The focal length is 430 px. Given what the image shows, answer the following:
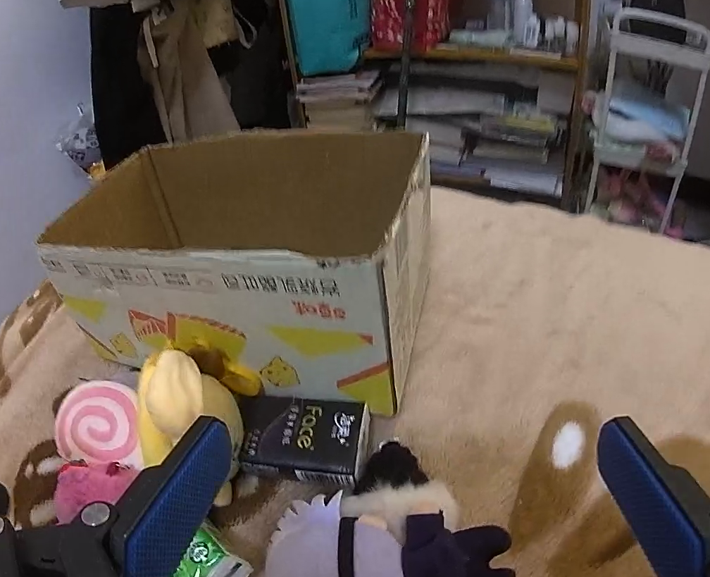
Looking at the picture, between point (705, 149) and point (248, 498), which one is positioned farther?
point (705, 149)

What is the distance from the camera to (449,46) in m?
0.830

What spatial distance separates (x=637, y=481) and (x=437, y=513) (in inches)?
4.64

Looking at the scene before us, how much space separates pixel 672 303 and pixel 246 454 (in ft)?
1.043

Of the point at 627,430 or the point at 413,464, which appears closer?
the point at 627,430

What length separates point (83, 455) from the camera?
20.1cm

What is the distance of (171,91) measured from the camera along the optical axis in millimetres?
946

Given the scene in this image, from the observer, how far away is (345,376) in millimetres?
225

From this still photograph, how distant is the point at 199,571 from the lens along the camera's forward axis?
0.539 feet

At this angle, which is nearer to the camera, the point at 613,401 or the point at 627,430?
the point at 627,430

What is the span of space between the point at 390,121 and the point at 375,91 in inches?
3.49

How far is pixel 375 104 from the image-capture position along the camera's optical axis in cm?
98.1

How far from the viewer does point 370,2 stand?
2.651ft

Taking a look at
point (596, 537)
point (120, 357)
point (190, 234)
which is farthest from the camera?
point (190, 234)

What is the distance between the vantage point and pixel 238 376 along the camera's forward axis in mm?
243

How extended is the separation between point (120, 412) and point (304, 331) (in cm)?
12.0

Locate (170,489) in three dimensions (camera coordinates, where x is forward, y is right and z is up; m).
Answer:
(0.078, -0.040, -0.041)

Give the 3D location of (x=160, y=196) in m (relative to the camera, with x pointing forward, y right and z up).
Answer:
(0.357, -0.176, 0.081)

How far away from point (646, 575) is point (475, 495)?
10.7 centimetres

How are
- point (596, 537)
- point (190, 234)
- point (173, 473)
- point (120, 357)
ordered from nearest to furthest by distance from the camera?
point (173, 473)
point (596, 537)
point (120, 357)
point (190, 234)

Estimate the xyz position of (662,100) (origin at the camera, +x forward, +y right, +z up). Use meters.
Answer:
(0.698, 0.645, 0.416)

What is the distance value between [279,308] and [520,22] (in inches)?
36.73

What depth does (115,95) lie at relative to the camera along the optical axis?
86.5 centimetres
